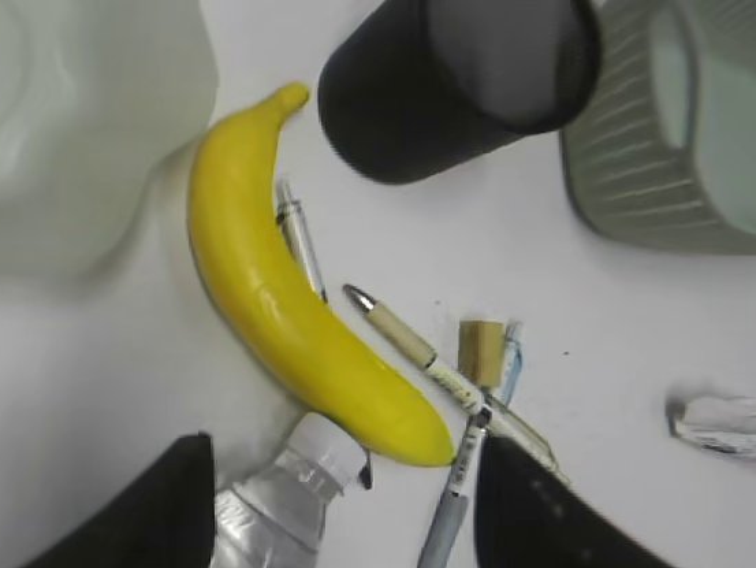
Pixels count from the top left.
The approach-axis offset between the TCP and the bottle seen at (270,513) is 10.8 cm.
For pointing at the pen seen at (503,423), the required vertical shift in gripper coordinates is down.
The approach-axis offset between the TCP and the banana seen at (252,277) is 14.5 cm.
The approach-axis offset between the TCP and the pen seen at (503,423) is 18.4 cm.
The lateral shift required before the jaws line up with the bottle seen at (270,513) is 2.6 cm to the left.
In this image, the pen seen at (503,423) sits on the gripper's right.
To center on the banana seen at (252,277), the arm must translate left.
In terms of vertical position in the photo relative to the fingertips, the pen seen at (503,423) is further up.
